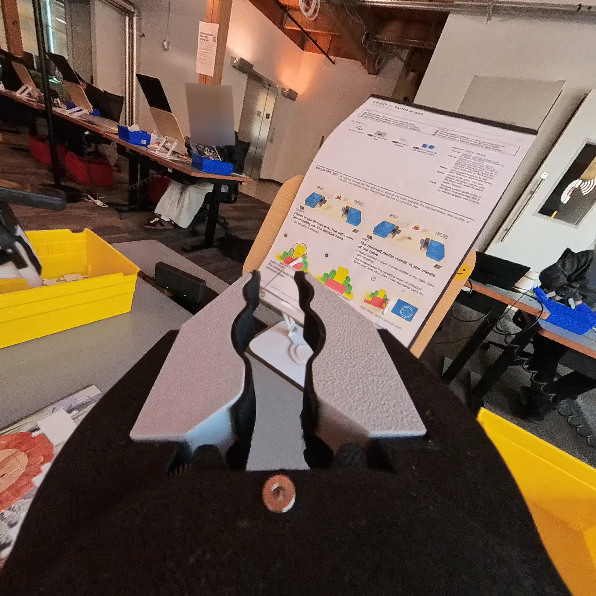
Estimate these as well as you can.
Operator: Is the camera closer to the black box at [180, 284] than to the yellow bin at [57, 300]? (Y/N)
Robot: N
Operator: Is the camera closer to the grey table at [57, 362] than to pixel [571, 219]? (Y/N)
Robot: Y
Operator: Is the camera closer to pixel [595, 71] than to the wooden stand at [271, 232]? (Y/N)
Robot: N
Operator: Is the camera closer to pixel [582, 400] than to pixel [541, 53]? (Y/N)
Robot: Y
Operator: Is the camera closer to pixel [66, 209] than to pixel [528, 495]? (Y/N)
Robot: N
